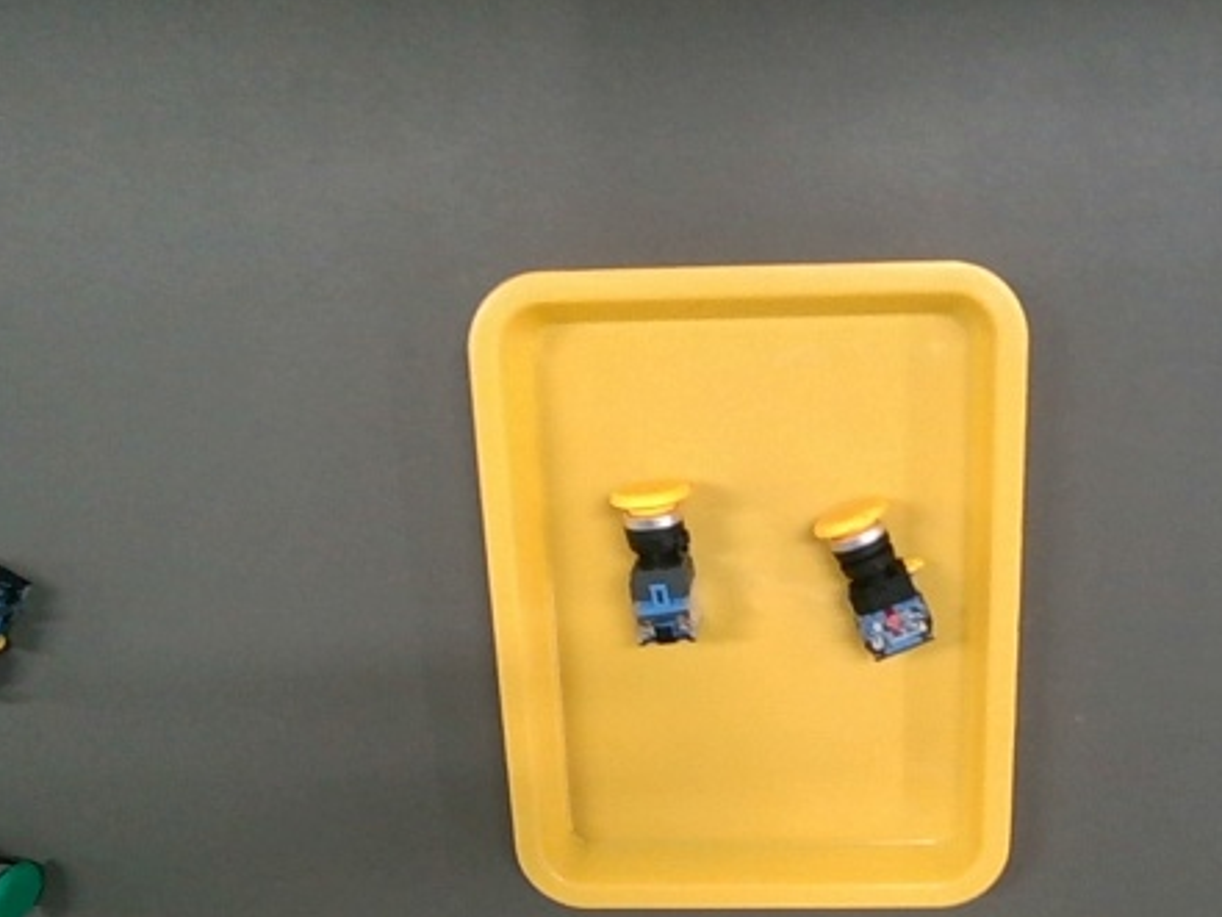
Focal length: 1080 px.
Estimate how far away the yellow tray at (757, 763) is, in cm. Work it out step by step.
Physical span ≈ 33.4 cm
Opposite edges: (748, 267), (748, 904)
Span in pixels = 904 - 267 = 637 px
Distance from the camera = focal length · physical span / span in pixels = 1080 · 33.4 / 637 = 56.6 cm
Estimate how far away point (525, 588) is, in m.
0.553
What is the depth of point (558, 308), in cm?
52.0
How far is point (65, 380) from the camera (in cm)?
55.9
